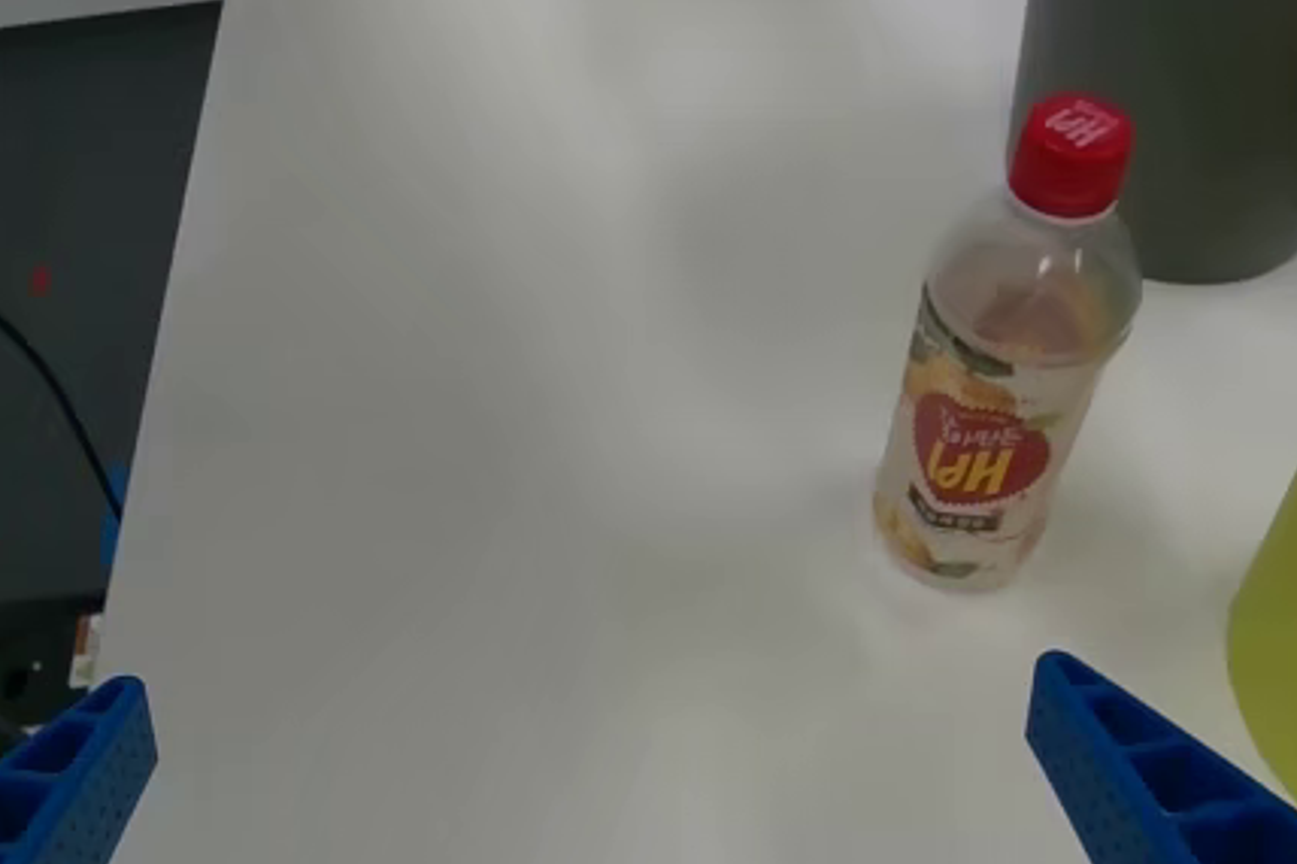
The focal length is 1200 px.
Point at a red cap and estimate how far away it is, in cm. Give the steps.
Pixel: (1071, 153)
Endpoints: (1052, 212), (1091, 97)
Span in pixels = √((1091 − 1052)² + (212 − 97)²) = 121 px
True span ≈ 3.5 cm
Distance from the camera = focal length × true span / span in pixels = 1200 × 3.5 / 121 = 34.7 cm
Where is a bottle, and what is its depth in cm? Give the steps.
Pixel: (1016, 328)
Endpoints: (922, 301), (1095, 375)
Span in pixels = √((1095 − 922)² + (375 − 301)²) = 188 px
True span ≈ 5.8 cm
Distance from the camera = focal length × true span / span in pixels = 1200 × 5.8 / 188 = 37.0 cm
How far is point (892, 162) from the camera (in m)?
0.643
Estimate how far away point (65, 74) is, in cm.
194.3
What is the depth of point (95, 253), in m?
1.675
